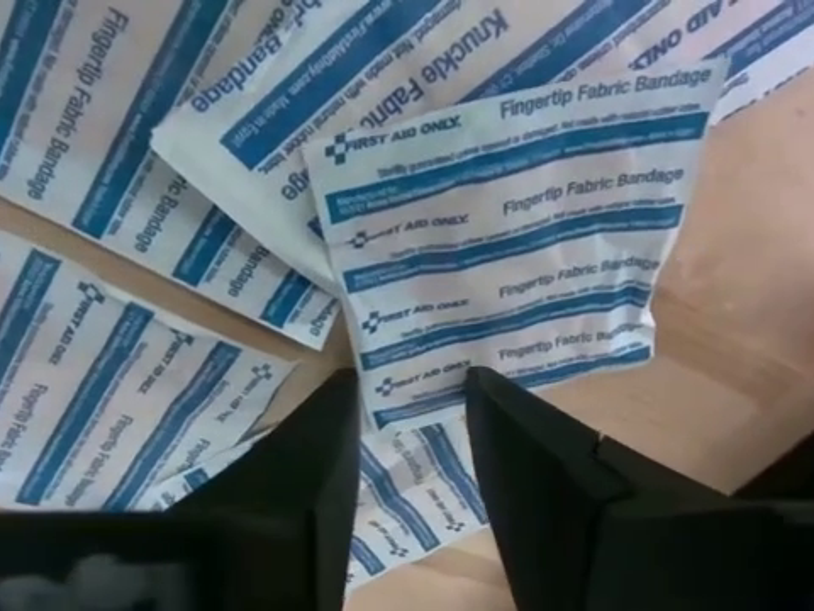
Which way, left or right, should the fingertip-bandage packet at (502, 202) be dragged across the image to reach the white blue-printed paper bandage packet at (39, 392)? Answer: left
Which way does the fingertip-bandage packet at (502, 202) have to go in the picture to reach the white blue-printed paper bandage packet at (39, 392)? Up or down? Answer: down
Is the fingertip-bandage packet at (502, 202) too broad to fit between fingers with a 4.3 cm opening? Answer: yes
